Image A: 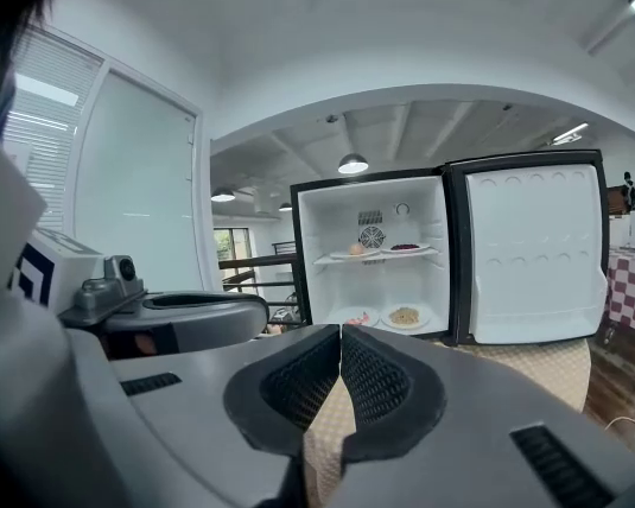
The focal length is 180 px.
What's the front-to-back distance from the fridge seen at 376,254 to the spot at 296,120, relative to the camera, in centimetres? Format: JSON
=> {"answer_cm": 85.5}
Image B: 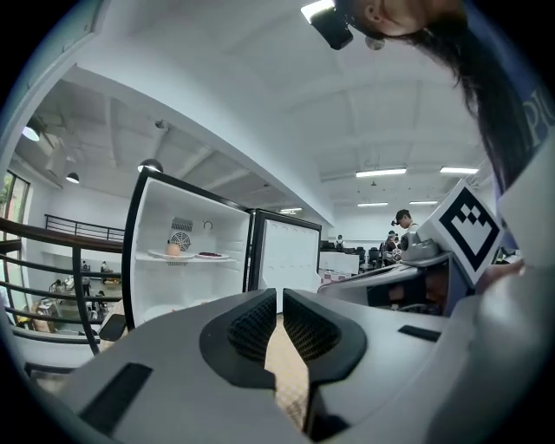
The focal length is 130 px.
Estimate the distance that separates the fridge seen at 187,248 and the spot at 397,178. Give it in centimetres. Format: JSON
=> {"answer_cm": 539.9}
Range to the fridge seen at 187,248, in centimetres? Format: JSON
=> {"answer_cm": 48.4}
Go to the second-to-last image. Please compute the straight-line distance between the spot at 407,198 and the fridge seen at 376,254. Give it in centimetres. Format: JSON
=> {"answer_cm": 25.9}
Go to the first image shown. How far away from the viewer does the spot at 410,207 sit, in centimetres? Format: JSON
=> {"answer_cm": 57.0}
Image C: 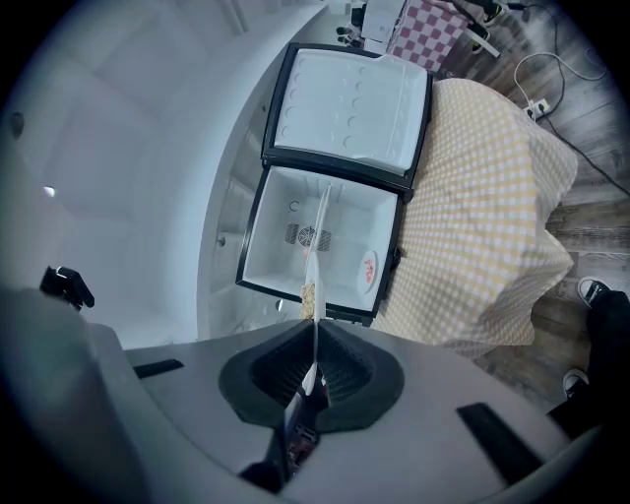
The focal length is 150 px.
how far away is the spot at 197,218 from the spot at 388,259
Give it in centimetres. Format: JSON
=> {"answer_cm": 167.6}
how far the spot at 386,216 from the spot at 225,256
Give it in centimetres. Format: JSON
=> {"answer_cm": 352.0}
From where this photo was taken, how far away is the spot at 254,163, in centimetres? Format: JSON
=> {"answer_cm": 339.6}
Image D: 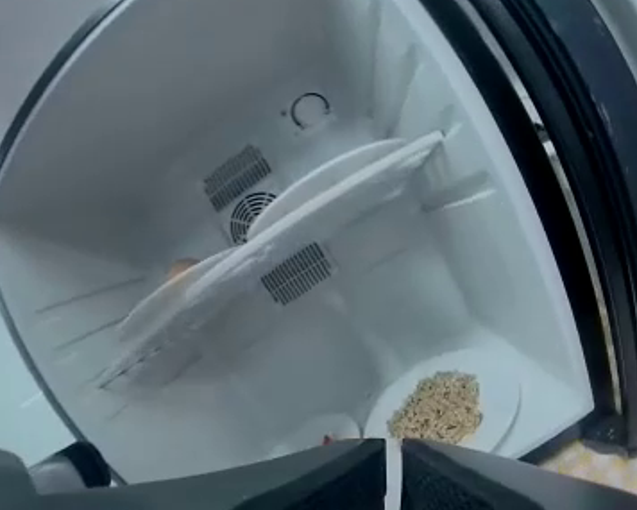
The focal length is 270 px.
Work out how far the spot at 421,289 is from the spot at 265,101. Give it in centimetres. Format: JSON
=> {"answer_cm": 30.5}
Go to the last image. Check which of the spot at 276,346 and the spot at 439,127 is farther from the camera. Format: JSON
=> {"answer": "spot at 276,346"}
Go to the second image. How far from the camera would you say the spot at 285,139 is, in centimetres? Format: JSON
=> {"answer_cm": 241.4}
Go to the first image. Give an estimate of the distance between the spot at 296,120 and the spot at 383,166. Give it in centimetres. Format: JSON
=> {"answer_cm": 363.2}
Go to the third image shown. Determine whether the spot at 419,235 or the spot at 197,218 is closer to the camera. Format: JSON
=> {"answer": "spot at 419,235"}
